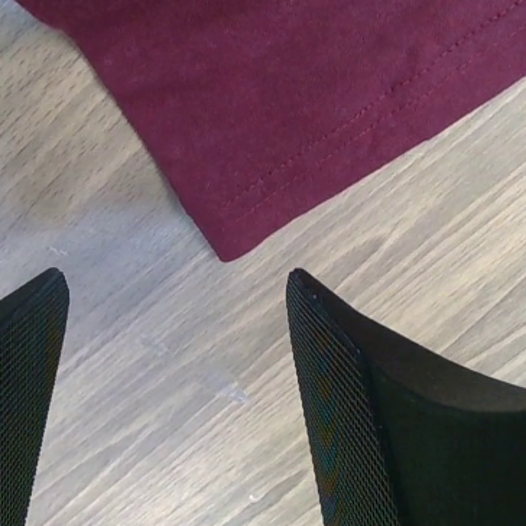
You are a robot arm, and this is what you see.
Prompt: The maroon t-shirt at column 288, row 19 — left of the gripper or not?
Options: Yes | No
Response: No

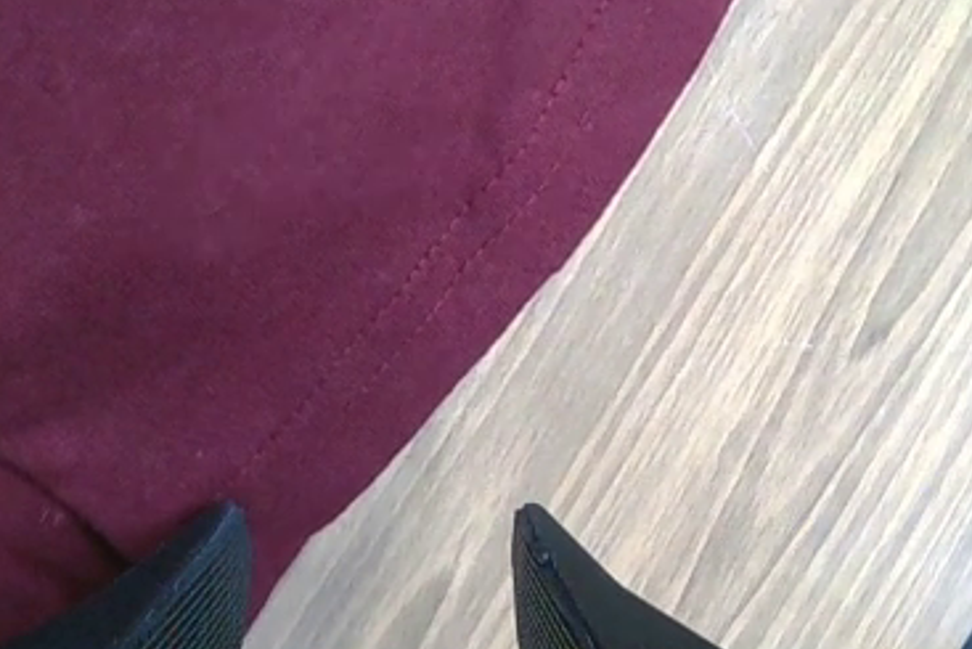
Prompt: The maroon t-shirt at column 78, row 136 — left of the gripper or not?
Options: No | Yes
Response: Yes

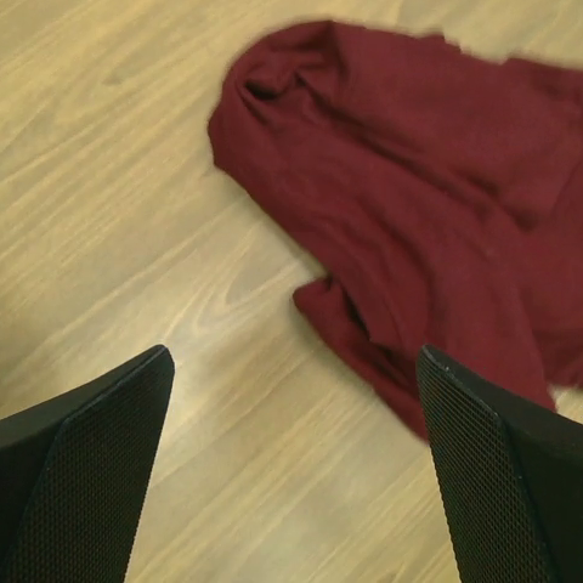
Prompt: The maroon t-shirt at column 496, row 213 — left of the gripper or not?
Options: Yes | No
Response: No

